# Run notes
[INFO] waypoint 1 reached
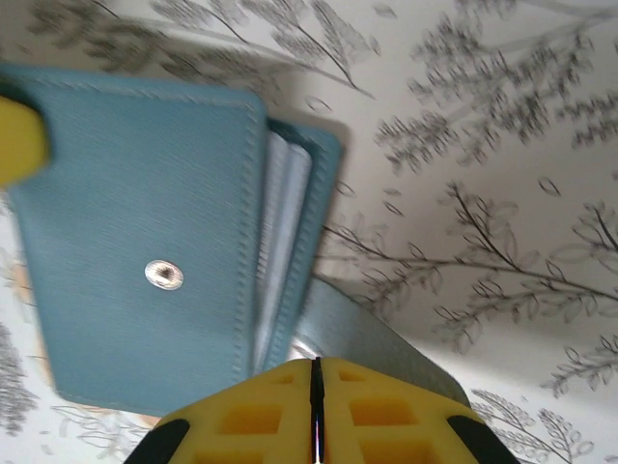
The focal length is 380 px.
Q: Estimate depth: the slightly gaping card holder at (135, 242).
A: Roughly 105 millimeters
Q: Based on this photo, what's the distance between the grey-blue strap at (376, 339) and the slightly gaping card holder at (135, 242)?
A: Roughly 72 millimeters
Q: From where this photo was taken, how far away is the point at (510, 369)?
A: Roughly 104 millimeters
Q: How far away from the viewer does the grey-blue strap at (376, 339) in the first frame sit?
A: Roughly 104 millimeters
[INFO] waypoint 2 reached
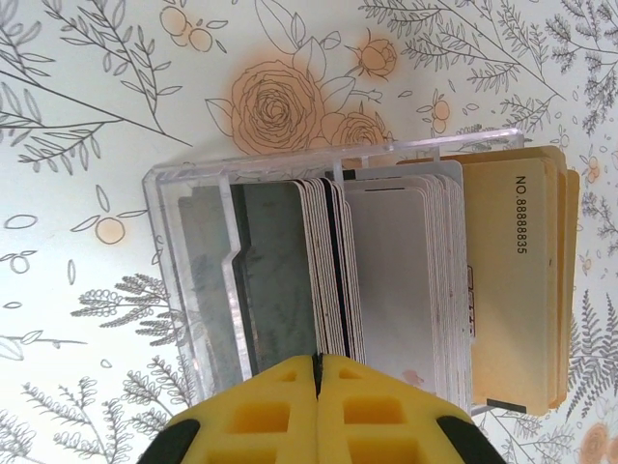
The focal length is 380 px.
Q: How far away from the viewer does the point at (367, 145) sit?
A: Roughly 175 millimeters
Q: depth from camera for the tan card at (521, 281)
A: Roughly 122 millimeters
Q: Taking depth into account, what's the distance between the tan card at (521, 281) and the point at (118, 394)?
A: Roughly 149 millimeters
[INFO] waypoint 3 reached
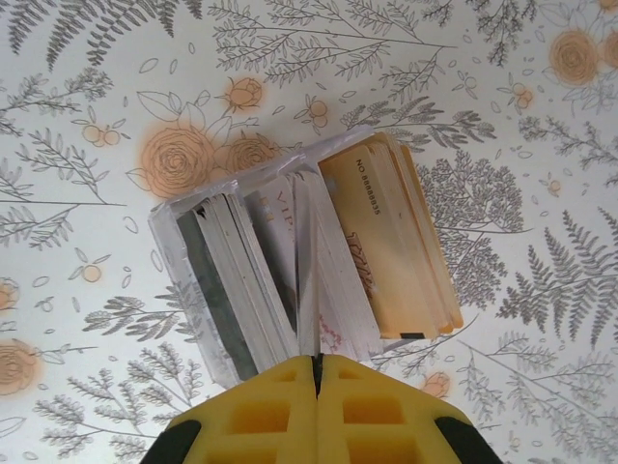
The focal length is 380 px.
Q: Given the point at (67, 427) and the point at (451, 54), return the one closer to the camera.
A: The point at (67, 427)
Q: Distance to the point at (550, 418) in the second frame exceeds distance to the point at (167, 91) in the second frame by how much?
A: Roughly 138 millimeters
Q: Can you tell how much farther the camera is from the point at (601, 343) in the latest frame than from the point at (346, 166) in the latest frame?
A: Roughly 107 millimeters
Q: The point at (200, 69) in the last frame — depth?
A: Roughly 220 millimeters
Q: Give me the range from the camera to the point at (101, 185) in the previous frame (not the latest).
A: Roughly 129 millimeters
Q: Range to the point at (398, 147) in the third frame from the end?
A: Roughly 98 millimeters
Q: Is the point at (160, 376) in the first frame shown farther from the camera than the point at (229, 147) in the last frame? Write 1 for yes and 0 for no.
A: 0
